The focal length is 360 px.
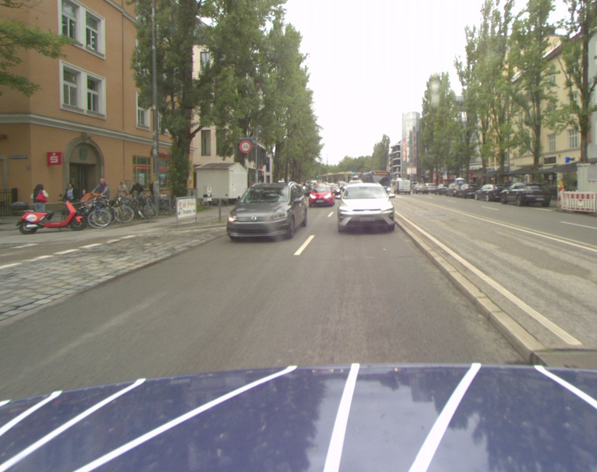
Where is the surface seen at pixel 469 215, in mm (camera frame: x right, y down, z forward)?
(8497, -932, 16450)

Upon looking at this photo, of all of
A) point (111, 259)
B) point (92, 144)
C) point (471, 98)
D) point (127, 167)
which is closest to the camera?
point (111, 259)

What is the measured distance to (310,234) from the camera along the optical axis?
11923 millimetres

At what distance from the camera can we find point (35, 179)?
64.6 ft

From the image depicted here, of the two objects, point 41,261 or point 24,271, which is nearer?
point 24,271

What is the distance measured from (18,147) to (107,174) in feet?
17.7

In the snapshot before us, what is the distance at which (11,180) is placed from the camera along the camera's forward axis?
19649 mm

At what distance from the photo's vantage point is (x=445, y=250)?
773 cm

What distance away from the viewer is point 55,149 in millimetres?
20548

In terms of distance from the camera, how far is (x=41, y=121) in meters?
19.5

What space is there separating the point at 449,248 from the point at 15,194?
67.2 ft

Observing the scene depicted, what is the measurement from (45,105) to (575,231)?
24.6 meters

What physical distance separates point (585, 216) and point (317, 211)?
14.1 meters

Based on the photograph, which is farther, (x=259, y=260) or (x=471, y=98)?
(x=471, y=98)

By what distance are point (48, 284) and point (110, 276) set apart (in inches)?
35.6

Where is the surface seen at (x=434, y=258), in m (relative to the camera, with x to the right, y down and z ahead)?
(2.87, 0.47, 7.15)

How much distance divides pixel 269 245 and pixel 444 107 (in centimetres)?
5945

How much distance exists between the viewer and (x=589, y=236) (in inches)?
390

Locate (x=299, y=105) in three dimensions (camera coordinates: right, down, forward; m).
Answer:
(0.40, -15.62, 41.85)

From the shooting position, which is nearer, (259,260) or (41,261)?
(259,260)

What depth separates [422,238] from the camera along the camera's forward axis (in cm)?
959

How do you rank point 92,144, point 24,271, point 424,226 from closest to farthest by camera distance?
point 24,271
point 424,226
point 92,144

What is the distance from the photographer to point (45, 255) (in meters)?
9.84
